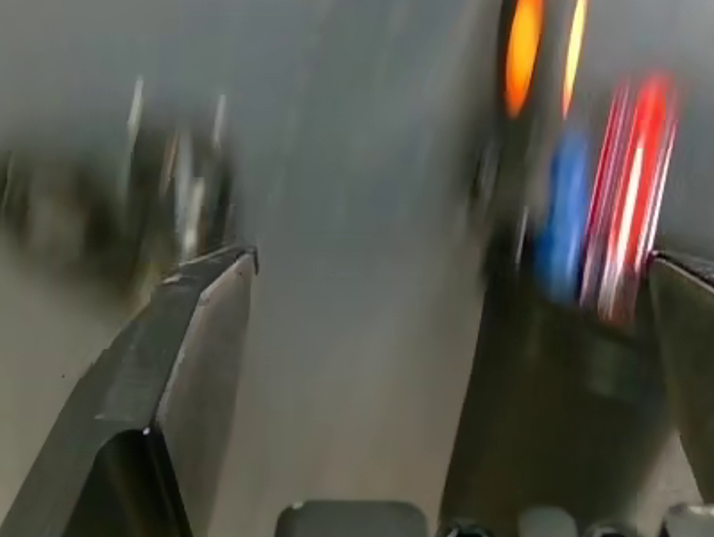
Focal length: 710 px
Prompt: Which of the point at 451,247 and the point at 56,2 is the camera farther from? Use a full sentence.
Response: Checking the point at 451,247 against the point at 56,2, the farther from the camera turns out to be the point at 451,247.

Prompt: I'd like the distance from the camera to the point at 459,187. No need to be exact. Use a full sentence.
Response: Looking through the camera, the point at 459,187 is about 26 cm away.

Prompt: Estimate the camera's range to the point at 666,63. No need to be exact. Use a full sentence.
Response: As far as I can tell, the point at 666,63 is 25 cm from the camera.

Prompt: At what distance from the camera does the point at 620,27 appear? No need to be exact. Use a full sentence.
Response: The point at 620,27 is at a depth of 24 cm.

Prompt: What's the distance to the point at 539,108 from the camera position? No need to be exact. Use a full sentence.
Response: As far as I can tell, the point at 539,108 is 21 cm from the camera.

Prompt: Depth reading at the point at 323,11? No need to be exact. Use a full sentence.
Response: In this image, the depth of the point at 323,11 is roughly 21 cm.

